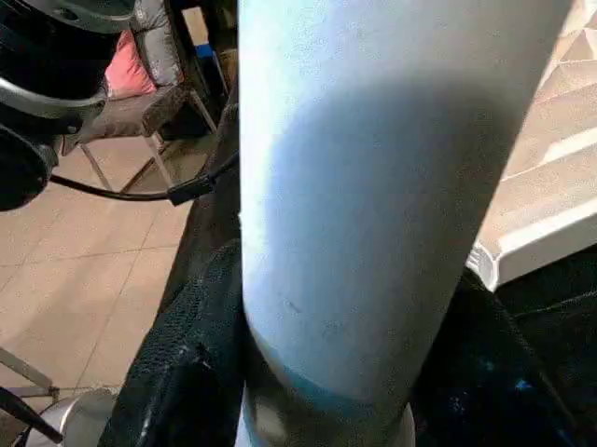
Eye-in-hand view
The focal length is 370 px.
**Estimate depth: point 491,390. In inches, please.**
Around 2.4 inches

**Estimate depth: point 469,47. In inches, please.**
Around 1.7 inches

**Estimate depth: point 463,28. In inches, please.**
Around 1.6 inches

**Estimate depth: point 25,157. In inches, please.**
Around 8.4 inches

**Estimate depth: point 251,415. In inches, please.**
Around 3.1 inches

